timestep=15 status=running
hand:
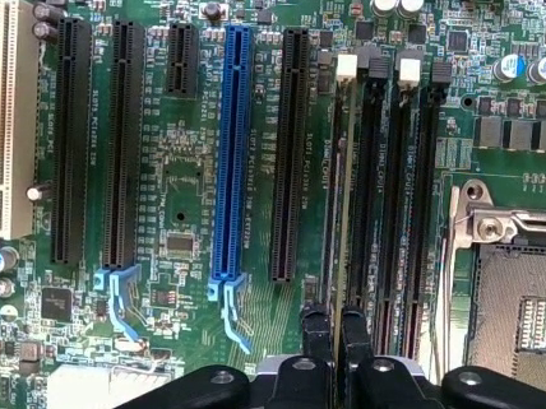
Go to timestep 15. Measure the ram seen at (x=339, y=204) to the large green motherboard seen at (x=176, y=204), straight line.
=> 6.1 centimetres
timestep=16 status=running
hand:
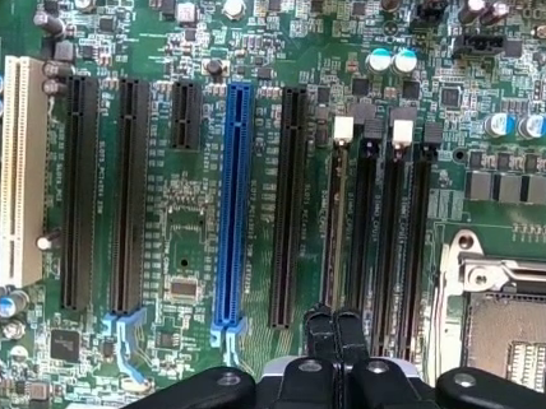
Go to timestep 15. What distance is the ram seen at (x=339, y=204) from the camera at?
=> 18.3 centimetres
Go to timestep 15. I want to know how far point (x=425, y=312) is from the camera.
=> 18.4 centimetres
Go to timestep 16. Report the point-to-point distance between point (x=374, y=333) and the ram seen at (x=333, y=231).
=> 4.2 centimetres
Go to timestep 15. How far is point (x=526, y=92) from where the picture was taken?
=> 17.4 centimetres
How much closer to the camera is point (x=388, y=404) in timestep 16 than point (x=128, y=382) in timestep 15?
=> 10.0 centimetres
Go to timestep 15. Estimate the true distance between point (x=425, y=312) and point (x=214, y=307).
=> 7.8 centimetres
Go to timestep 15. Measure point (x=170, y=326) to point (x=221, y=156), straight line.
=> 6.9 centimetres
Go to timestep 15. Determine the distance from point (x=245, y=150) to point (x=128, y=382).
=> 9.8 centimetres
